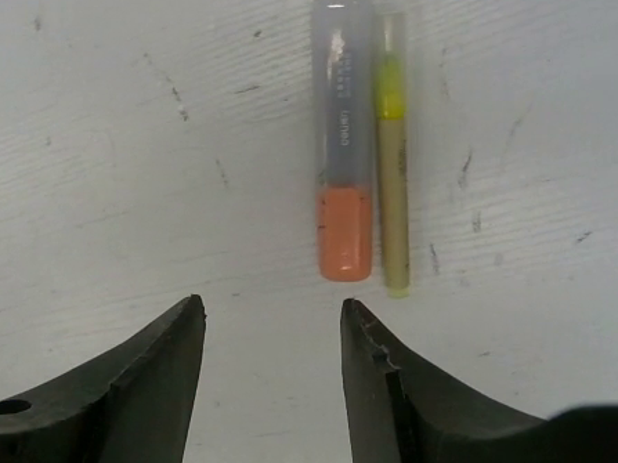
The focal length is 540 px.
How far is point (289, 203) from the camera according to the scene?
249mm

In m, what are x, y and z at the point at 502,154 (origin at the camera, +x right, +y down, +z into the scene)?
(0.081, -0.032, 0.230)

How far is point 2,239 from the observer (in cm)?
27.4

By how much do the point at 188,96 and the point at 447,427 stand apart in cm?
20.3

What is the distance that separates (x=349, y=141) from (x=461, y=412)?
160mm

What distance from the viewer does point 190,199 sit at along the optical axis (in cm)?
25.4

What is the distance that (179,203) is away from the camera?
0.840 ft

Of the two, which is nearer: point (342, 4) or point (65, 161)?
point (342, 4)

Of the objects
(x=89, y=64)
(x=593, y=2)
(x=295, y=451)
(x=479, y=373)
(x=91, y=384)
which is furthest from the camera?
(x=295, y=451)

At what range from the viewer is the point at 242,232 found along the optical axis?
257 mm

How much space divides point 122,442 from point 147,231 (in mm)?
193

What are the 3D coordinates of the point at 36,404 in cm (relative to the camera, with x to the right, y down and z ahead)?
(-4.0, 2.5, 7.6)

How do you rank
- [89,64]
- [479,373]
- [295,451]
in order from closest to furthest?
[89,64]
[479,373]
[295,451]

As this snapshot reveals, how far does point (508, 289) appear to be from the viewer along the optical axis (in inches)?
9.84

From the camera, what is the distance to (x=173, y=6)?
0.23 metres

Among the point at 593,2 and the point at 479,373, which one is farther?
the point at 479,373

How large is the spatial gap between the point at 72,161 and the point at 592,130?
0.23m

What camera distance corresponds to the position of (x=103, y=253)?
0.27m

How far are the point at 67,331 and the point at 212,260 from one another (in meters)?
0.10

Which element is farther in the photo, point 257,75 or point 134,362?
point 257,75

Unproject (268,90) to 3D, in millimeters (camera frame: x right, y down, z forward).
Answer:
(-17, -60, 234)

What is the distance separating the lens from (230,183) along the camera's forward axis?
24.9 centimetres

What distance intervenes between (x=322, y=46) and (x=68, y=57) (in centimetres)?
11.4
